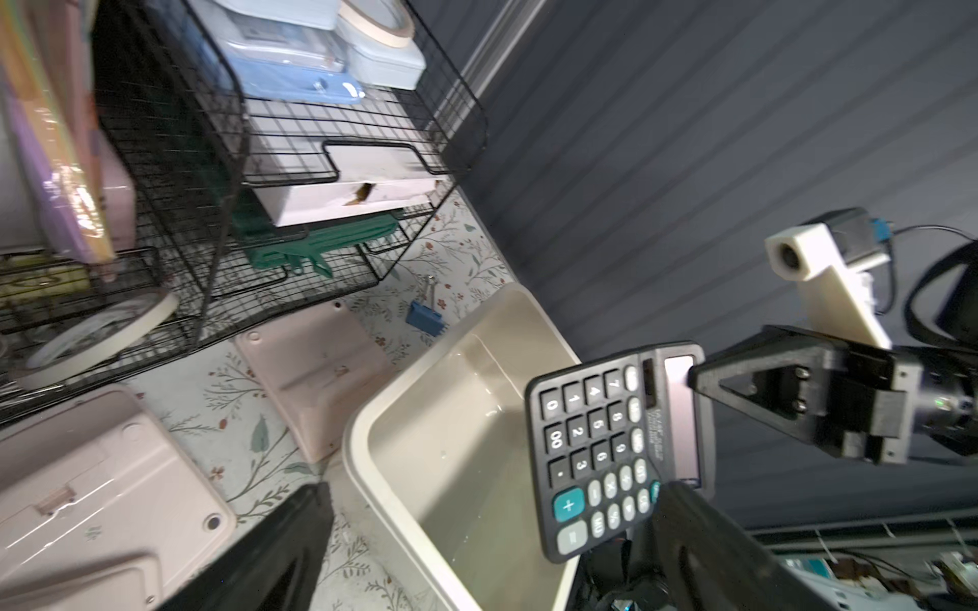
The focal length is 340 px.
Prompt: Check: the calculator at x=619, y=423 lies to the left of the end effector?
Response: no

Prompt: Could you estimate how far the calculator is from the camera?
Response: 223 mm

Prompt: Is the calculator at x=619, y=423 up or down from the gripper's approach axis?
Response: down

